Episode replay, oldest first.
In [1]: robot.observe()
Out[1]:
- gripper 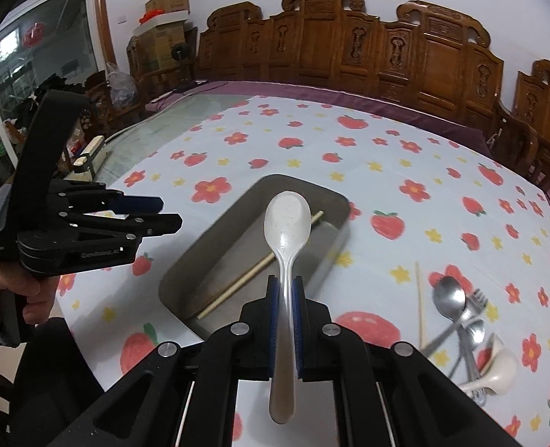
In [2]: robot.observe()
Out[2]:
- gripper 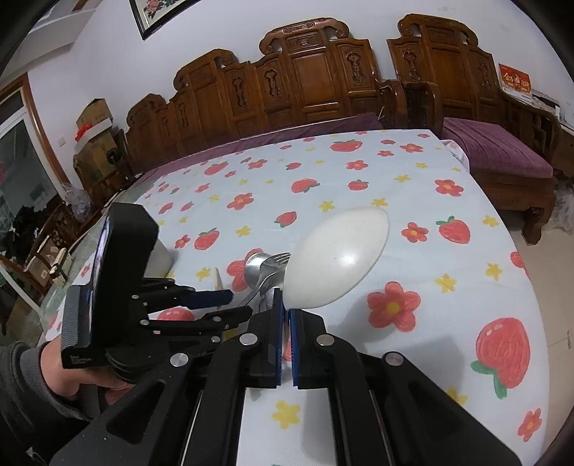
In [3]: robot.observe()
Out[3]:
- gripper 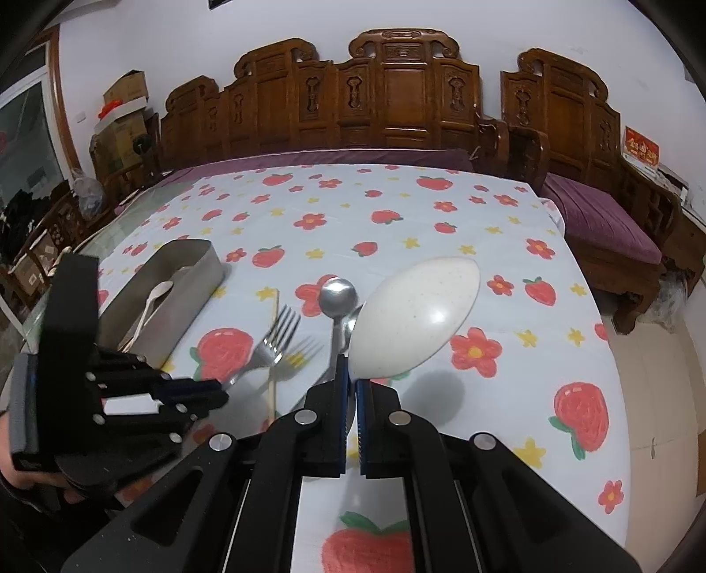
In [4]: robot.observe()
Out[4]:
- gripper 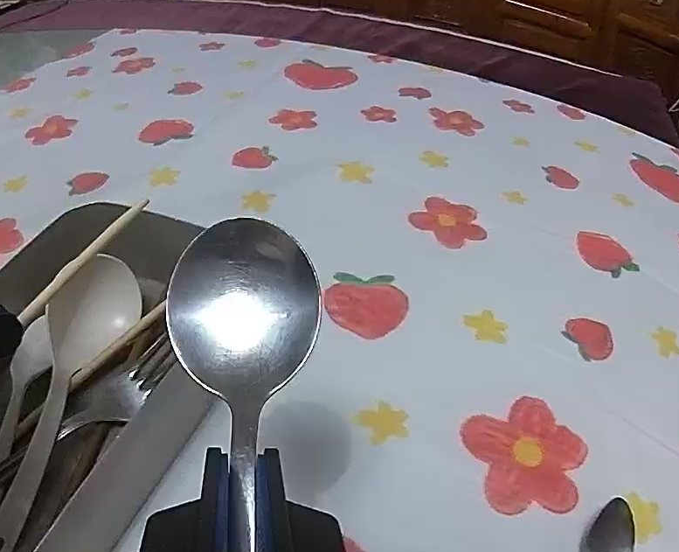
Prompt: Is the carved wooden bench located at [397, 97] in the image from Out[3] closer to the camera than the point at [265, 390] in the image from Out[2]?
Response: no

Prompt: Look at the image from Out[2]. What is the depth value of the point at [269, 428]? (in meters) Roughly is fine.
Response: about 0.14 m

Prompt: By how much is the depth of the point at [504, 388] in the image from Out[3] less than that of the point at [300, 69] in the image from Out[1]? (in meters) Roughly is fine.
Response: 0.96 m

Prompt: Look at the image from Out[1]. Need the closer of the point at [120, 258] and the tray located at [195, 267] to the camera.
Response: the point at [120, 258]

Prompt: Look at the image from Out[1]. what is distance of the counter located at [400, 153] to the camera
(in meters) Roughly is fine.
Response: about 0.42 m

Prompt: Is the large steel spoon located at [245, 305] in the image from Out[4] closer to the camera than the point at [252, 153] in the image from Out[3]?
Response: yes

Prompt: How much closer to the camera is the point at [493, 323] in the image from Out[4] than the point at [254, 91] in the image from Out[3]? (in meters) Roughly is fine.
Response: 0.82 m

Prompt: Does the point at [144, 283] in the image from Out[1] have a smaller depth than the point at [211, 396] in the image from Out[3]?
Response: no

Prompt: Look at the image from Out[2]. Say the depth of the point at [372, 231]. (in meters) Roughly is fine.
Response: about 0.10 m

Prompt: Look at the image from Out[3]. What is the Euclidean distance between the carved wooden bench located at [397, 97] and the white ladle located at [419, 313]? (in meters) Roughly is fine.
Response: about 1.31 m

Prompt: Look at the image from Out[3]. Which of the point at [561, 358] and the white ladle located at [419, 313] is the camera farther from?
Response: the point at [561, 358]

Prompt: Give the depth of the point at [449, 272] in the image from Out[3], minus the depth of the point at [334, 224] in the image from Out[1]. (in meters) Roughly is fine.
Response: -0.19 m

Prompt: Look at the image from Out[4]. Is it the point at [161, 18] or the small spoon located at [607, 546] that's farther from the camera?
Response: the point at [161, 18]

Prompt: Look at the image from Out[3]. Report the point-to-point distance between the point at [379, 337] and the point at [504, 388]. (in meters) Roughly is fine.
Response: about 0.18 m

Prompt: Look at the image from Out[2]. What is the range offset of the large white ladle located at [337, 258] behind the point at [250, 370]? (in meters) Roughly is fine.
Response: about 0.03 m

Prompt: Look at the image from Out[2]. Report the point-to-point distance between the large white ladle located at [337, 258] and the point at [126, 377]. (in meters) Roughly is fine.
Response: about 0.15 m

